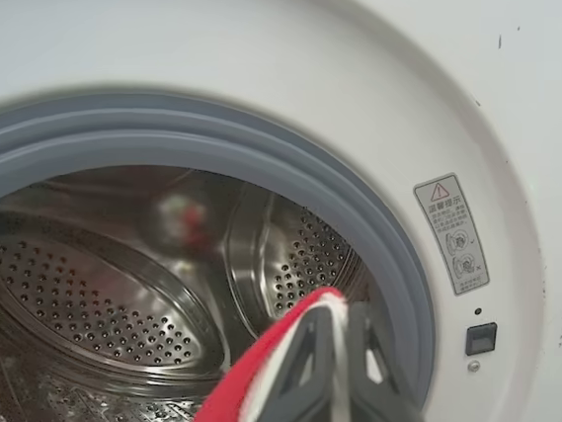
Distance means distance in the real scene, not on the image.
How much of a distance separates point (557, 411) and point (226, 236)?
432 mm

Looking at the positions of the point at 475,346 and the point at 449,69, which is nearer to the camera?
the point at 449,69

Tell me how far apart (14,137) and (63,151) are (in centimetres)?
2.0

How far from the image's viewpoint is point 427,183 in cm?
26.4

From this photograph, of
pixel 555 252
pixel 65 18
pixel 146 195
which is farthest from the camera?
pixel 146 195

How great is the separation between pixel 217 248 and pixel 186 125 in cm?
41.2

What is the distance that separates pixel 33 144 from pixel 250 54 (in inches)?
4.05

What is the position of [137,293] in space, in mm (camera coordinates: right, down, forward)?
(-183, 109, 648)

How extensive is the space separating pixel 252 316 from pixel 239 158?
1.512 ft

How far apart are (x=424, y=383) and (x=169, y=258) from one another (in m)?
0.410

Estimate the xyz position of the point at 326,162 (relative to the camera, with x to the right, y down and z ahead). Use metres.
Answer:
(0.024, -0.024, 0.252)

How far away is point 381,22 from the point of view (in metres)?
0.221

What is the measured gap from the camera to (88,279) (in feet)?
2.097

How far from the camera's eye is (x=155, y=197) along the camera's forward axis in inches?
23.98

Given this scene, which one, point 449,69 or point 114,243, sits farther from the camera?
point 114,243

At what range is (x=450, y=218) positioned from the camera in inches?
10.74

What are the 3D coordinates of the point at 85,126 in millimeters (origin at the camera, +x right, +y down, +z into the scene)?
(-85, -36, 232)

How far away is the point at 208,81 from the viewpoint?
23.3cm

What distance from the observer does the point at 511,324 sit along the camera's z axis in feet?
0.989

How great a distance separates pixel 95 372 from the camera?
2.177ft

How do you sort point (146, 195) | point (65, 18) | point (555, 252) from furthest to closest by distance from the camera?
1. point (146, 195)
2. point (555, 252)
3. point (65, 18)

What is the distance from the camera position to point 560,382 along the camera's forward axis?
304 mm
